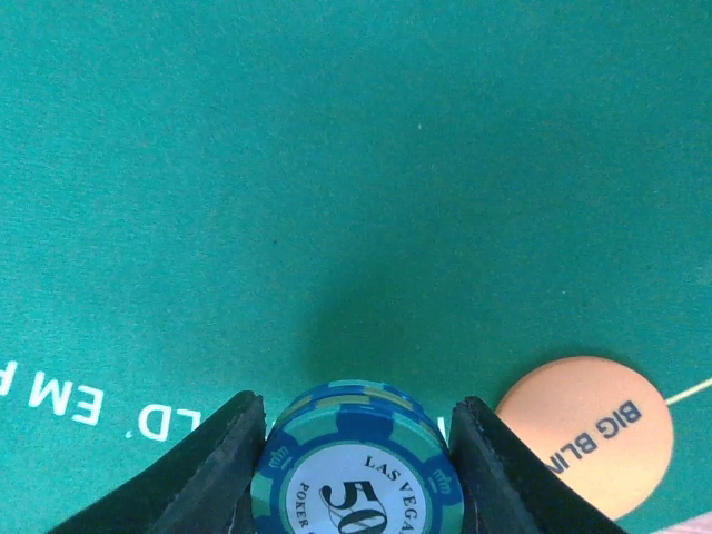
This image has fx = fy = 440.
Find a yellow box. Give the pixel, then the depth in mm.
not in this picture
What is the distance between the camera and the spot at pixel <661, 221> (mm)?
approx. 112 millimeters
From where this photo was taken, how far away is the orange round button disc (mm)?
approx. 117 millimeters
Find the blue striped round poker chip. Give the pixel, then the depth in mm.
<356, 473>, 78 millimeters
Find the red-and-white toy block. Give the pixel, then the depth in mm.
red-and-white toy block not found
